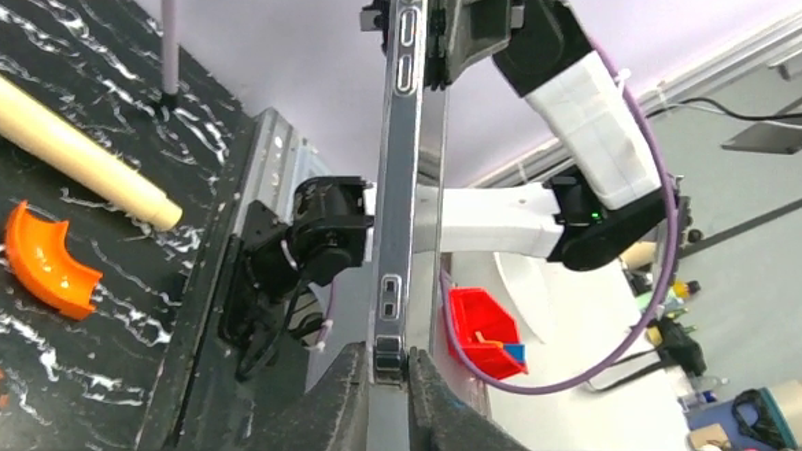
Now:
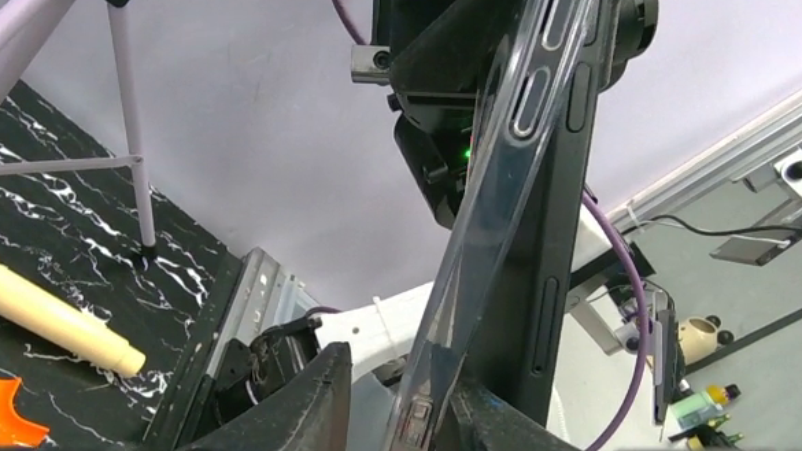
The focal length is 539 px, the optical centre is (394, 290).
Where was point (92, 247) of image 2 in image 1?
[111, 90]
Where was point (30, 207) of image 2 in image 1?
[43, 38]
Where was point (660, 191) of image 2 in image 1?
[693, 72]
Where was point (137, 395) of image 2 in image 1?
[173, 249]
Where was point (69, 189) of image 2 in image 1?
[79, 22]
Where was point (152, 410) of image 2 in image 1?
[189, 265]
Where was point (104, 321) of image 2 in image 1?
[135, 171]
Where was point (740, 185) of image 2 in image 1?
[774, 72]
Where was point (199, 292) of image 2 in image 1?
[219, 149]
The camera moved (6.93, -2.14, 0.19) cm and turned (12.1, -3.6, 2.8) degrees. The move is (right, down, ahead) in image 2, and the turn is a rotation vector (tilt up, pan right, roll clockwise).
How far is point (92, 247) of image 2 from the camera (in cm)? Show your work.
In image 1: (111, 90)
Lens distortion: small
With the camera's turn undone = (111, 90) rotated by (-12.1, 3.6, -2.8) degrees = (160, 228)
Parallax in x = 160 - 92 = 68 px
Pixels from centre = 160 - 394 = -234 px
Depth = (focal length · move right - pixels from centre · move ahead) / parallax = (539 · 6.93 - (-234) · 0.19) / 68 = (3735.27 - (-44.46)) / 68 = 3779.73 / 68 = 55.6 cm
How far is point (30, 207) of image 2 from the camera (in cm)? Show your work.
In image 1: (43, 38)
Lens distortion: small
With the camera's turn undone = (43, 38) rotated by (-12.1, 3.6, -2.8) degrees = (102, 187)
Parallax in x = 102 - 30 = 72 px
Pixels from centre = 102 - 394 = -292 px
Depth = (focal length · move right - pixels from centre · move ahead) / parallax = (539 · 6.93 - (-292) · 0.19) / 72 = (3735.27 - (-55.48)) / 72 = 3790.75 / 72 = 52.6 cm
